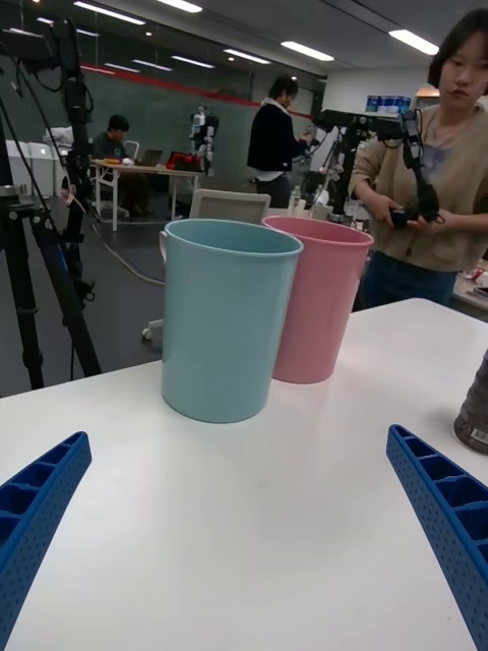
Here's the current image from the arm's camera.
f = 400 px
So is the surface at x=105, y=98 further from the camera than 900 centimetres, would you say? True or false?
false
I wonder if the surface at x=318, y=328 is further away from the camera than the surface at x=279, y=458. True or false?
true
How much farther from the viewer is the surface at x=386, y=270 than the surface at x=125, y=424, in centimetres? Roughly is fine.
100 centimetres
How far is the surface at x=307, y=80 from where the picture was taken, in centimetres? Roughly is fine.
571 centimetres
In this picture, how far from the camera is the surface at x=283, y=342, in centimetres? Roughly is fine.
56 centimetres
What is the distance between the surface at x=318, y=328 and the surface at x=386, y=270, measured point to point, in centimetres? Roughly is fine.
101 centimetres
